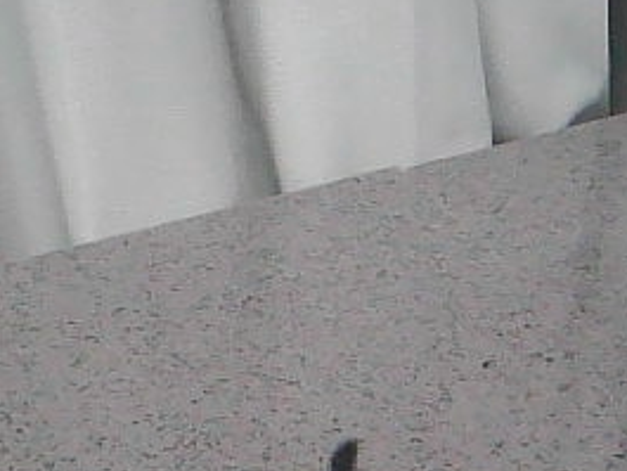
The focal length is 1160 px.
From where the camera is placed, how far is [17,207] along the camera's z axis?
0.581 m

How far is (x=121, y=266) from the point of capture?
56.0 centimetres

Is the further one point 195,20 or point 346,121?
point 346,121

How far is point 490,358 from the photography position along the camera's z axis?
1.603ft

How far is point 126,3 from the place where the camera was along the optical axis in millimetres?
533

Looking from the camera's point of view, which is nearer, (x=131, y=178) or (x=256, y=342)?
(x=256, y=342)

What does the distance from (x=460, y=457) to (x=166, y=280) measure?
178 millimetres

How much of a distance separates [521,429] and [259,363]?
0.371 feet

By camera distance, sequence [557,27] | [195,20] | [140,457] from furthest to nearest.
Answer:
[557,27], [195,20], [140,457]

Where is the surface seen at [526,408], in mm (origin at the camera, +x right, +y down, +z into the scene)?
(84, 68, 459)

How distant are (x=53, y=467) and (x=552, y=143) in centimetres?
34.3

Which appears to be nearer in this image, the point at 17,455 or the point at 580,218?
the point at 17,455

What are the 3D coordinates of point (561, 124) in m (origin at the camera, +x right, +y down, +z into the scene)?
(0.154, -0.069, 0.724)

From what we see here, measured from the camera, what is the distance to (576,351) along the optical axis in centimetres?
48.9

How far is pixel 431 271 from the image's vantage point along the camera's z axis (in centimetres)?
54.7

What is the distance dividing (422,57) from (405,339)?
0.175 meters

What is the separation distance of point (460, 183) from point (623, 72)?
170 millimetres

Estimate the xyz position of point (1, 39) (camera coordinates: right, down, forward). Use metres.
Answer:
(-0.144, -0.090, 0.536)

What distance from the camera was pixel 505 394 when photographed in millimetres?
469

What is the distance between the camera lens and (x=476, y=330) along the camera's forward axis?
50.5cm

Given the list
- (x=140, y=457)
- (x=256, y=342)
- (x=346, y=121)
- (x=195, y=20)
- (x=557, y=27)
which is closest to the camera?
(x=140, y=457)

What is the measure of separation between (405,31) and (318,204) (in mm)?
99

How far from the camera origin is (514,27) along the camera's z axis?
67.3 cm
